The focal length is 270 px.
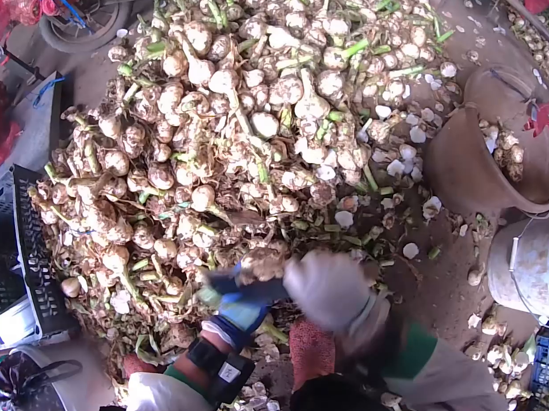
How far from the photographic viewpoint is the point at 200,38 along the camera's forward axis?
15.50 inches

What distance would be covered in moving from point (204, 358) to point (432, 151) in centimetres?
60.4

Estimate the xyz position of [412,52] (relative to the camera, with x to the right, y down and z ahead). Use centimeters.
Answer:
(39.2, -42.9, 61.0)

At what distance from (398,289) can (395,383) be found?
1.045 feet

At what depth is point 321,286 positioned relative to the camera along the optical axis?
1.002ft

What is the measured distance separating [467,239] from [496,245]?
90mm

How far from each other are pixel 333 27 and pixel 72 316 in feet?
2.952

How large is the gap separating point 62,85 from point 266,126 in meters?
0.826

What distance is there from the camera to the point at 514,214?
1.745ft

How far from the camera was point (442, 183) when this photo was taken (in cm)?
53.2

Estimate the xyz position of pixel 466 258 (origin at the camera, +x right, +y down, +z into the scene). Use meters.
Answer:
(0.481, 0.134, 0.550)

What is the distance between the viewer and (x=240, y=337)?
12.63 inches

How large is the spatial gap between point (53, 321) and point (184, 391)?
1.332 feet

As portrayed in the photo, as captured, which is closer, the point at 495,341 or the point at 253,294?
the point at 253,294

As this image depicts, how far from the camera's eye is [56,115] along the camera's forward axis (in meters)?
0.639

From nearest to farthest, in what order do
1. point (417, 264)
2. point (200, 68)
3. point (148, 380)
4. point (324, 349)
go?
point (148, 380) → point (200, 68) → point (324, 349) → point (417, 264)

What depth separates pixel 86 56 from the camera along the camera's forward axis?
2.399ft

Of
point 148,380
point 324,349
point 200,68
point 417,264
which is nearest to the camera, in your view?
point 148,380

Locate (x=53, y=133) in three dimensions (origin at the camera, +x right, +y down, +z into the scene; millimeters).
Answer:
(-697, -224, 628)

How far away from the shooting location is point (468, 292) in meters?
0.531

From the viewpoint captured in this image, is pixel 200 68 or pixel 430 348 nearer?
pixel 430 348

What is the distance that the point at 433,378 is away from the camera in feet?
0.767
